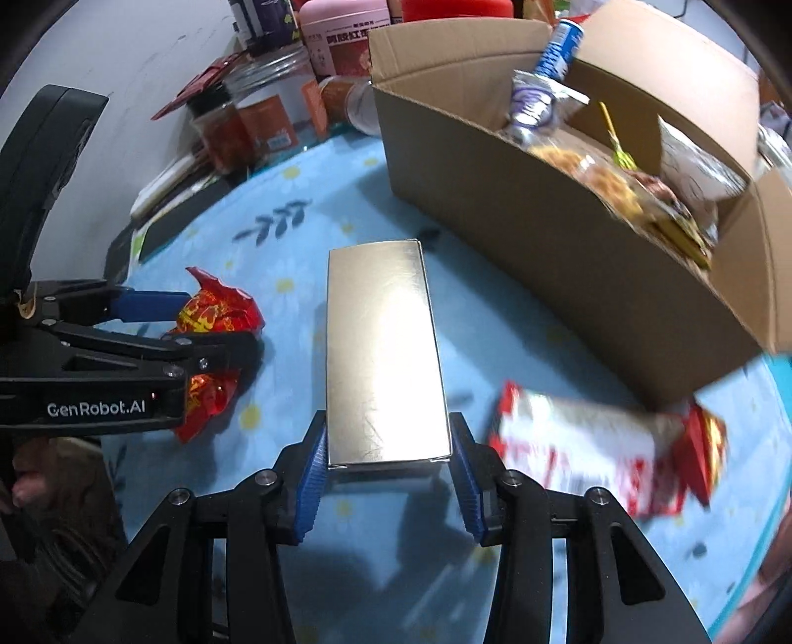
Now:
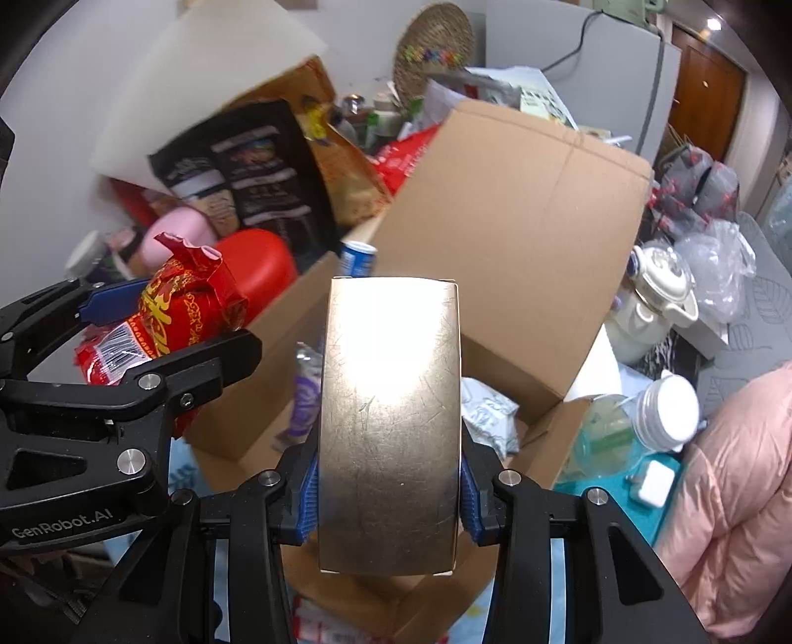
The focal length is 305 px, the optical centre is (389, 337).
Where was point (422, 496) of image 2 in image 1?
moved
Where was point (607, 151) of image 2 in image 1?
out of view
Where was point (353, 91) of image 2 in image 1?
out of view
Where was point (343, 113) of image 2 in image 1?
out of view
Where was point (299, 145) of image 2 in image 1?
out of view
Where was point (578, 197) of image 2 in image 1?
out of view
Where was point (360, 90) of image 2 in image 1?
out of view
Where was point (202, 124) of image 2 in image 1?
out of view
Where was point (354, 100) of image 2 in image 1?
out of view
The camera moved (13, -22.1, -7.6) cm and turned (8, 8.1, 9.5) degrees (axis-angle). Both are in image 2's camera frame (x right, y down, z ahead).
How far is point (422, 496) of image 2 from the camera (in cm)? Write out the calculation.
Match in image 1: it moved, so can't triangulate
Depth ≈ 8.3 cm
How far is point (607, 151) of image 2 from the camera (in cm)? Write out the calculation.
Match in image 1: out of view, so can't triangulate
Depth ≈ 20.1 cm
